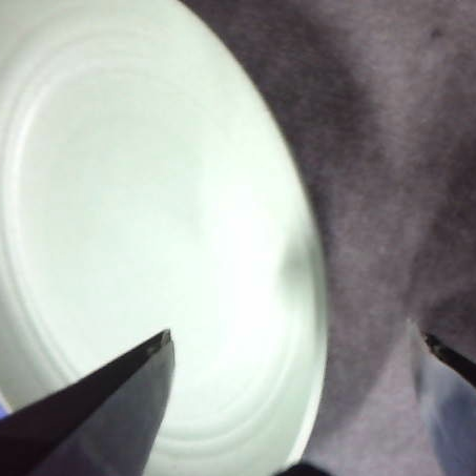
Prompt: How far is the plate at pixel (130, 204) in front of your fingers, counting only the direction they point? Tell me briefly.
Response: 5 centimeters or so.

Prompt: Align with the plate: left or right? Tell me briefly.
Response: Easy: left.

Prompt: which way in the cam pic up or down so the jaws face the plate
Tell me briefly.
Response: Up from the camera's view.

